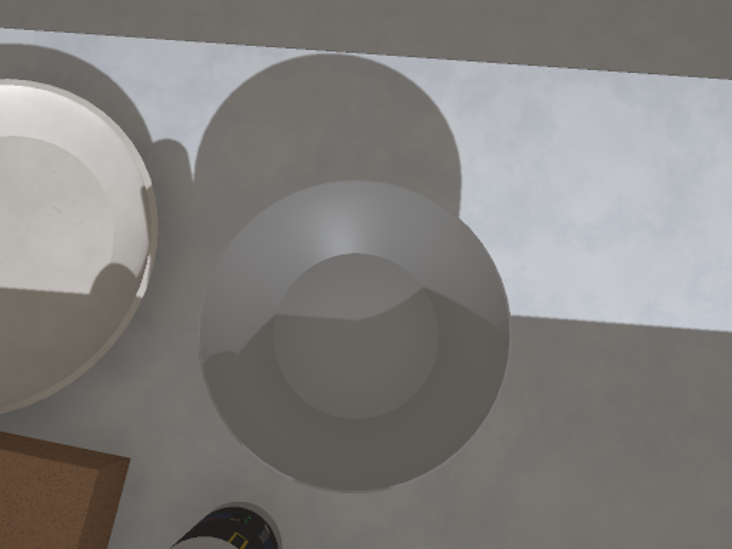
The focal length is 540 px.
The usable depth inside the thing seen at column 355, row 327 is 51 millimeters.
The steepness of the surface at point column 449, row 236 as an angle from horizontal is 59 degrees.
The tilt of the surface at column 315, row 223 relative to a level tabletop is 54 degrees.
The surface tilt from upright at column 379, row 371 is 90 degrees.
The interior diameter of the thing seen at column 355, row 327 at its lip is 181 millimeters.
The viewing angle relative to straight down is 11 degrees.
